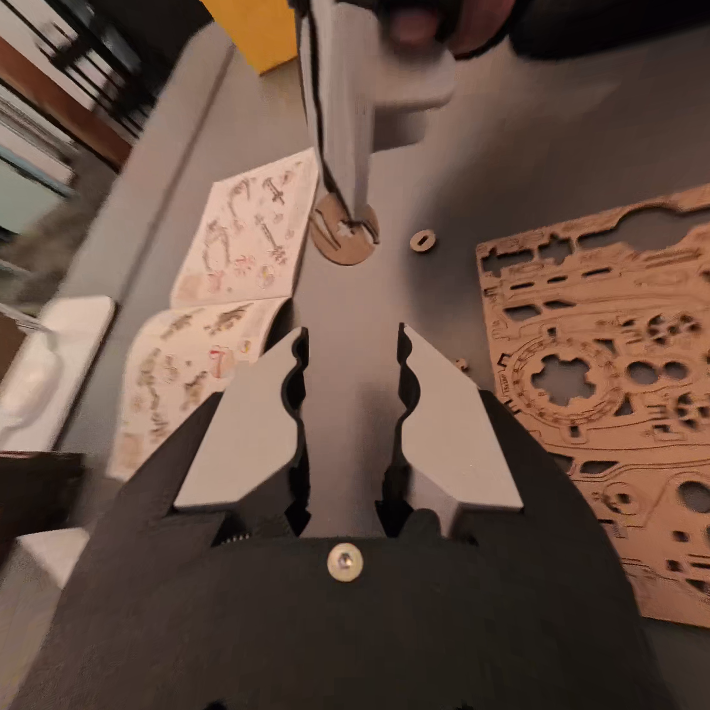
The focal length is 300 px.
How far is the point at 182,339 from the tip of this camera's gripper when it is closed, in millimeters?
154

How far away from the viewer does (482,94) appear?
208 millimetres

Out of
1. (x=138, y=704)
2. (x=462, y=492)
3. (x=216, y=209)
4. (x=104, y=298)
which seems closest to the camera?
(x=138, y=704)

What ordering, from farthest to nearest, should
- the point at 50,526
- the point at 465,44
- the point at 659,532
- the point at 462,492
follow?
the point at 50,526 → the point at 465,44 → the point at 659,532 → the point at 462,492

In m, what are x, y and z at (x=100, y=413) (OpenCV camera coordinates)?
(-0.233, 0.054, 0.272)

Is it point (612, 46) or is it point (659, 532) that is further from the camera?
point (612, 46)

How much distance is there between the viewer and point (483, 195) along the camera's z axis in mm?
182

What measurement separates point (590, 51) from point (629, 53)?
21 mm

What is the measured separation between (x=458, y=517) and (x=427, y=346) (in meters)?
0.065

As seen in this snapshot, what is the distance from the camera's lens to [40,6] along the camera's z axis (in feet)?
7.888

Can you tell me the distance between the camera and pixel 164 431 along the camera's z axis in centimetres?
21.7

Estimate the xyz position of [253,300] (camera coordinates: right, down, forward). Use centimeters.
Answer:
(-8.1, -4.4, 23.7)

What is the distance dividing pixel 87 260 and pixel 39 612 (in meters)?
0.399

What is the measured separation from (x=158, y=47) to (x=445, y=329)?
2.906 ft

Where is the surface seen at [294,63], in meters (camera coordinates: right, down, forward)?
(-0.069, -0.334, 0.342)

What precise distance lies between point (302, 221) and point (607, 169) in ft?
0.643

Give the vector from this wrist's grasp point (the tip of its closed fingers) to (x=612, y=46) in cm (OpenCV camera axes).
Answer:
(15.3, -16.8, 2.4)

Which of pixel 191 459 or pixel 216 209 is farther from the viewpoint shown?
pixel 216 209

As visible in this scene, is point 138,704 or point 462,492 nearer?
point 138,704

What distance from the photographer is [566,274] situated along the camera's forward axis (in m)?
0.146

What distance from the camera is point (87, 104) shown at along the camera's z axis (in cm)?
293.6

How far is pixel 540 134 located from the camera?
0.179 metres

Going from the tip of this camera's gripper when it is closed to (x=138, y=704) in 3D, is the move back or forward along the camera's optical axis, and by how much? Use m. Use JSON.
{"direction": "back", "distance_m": 0.115}

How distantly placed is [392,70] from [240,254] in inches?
7.30

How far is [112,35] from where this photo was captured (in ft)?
5.764

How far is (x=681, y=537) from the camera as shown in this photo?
10.4cm

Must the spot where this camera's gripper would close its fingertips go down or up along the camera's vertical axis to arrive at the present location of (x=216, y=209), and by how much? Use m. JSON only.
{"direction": "up", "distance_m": 0.135}
